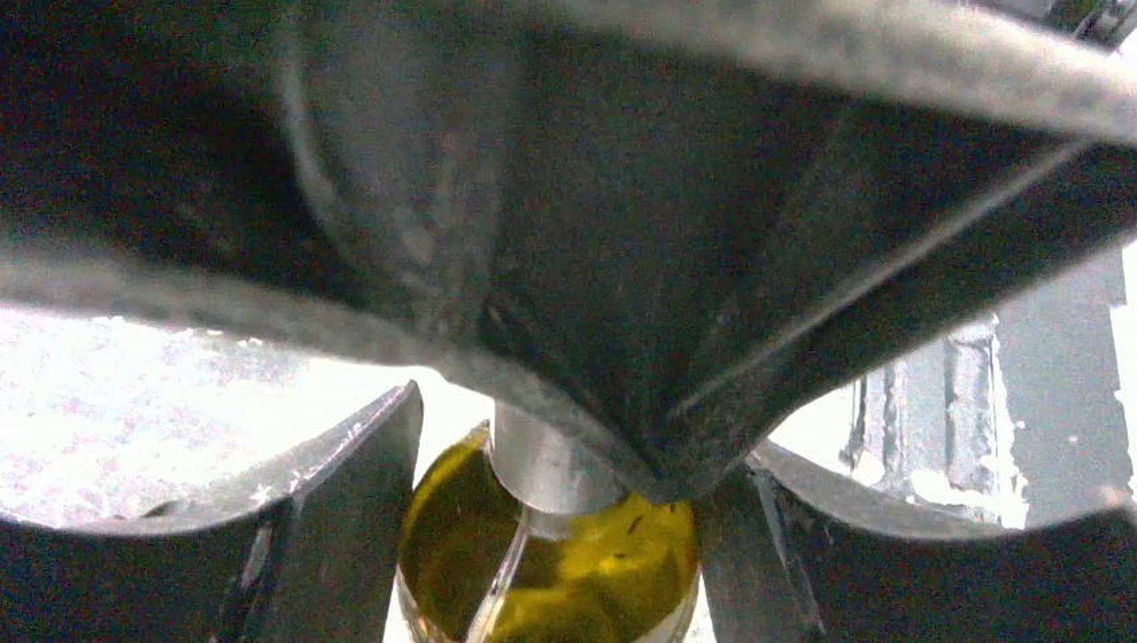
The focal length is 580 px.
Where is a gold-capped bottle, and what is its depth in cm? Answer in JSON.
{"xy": [519, 575], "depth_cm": 10.7}
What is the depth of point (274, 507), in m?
0.07
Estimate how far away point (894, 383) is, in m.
0.31
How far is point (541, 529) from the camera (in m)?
0.11
